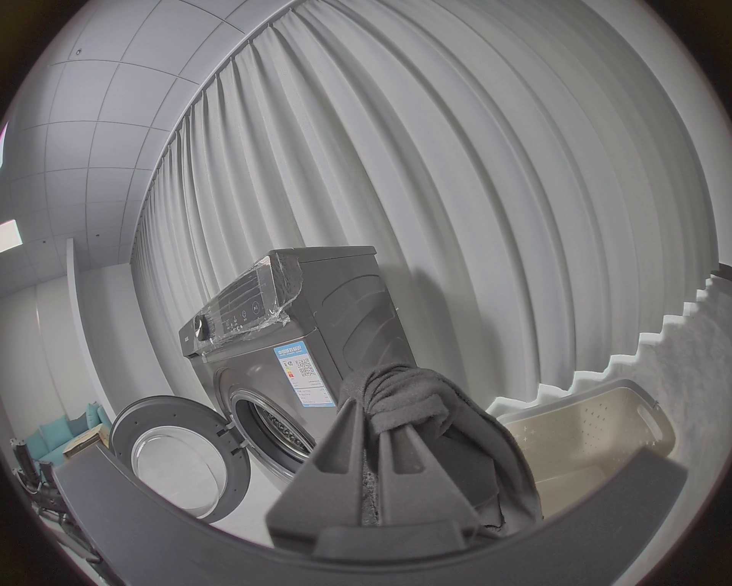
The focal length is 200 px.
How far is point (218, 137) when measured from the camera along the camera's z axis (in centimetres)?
93.7

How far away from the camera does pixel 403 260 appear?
0.785 meters

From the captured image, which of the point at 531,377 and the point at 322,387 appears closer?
the point at 322,387

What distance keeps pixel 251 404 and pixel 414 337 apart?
635 mm

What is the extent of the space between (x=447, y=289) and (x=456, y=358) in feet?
0.943

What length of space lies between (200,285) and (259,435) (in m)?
1.232

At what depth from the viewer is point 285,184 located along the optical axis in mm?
859

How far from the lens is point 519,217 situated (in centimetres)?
55.2

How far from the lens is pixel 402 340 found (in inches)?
22.50

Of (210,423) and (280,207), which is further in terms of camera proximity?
(280,207)

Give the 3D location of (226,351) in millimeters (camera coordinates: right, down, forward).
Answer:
(-289, 122, 347)

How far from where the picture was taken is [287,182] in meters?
0.838

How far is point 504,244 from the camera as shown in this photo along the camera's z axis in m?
0.569

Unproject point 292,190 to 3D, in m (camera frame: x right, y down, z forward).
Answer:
(-0.343, -0.465, 0.817)

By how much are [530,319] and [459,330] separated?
0.922 feet

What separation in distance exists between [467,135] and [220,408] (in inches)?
48.18

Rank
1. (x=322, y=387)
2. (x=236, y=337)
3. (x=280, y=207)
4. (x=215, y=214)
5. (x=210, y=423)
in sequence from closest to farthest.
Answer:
(x=322, y=387) → (x=236, y=337) → (x=210, y=423) → (x=280, y=207) → (x=215, y=214)

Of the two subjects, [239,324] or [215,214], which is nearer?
[239,324]

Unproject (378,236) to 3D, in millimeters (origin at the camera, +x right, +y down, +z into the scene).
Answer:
(45, -216, 750)

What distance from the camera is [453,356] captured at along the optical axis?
2.427ft

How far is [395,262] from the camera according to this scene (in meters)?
0.771

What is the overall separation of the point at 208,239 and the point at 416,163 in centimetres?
129.9

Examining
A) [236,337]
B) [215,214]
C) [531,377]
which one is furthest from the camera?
[215,214]
